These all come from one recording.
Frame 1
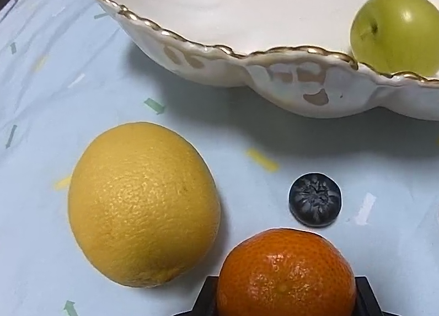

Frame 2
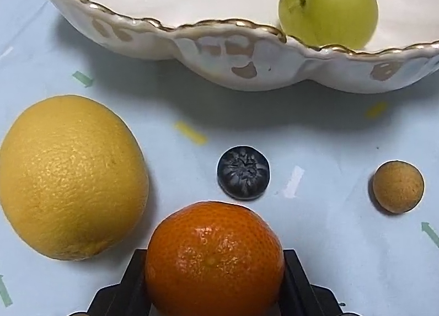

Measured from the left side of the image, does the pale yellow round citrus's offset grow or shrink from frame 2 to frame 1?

Grow

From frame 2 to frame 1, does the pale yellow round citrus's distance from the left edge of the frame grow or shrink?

Grow

